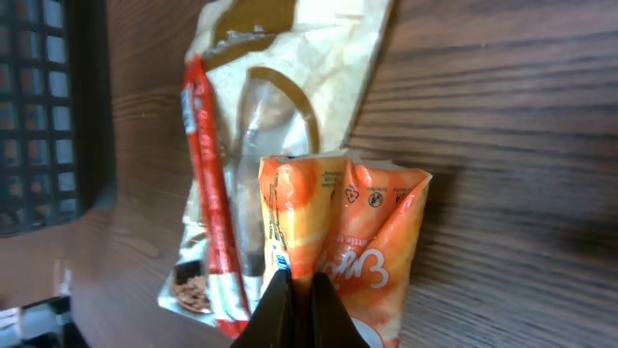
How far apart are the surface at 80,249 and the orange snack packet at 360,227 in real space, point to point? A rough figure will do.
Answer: 625 mm
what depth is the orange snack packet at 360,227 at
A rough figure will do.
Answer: 98 mm
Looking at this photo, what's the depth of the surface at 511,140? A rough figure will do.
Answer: 109 mm
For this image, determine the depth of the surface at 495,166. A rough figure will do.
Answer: 113 mm
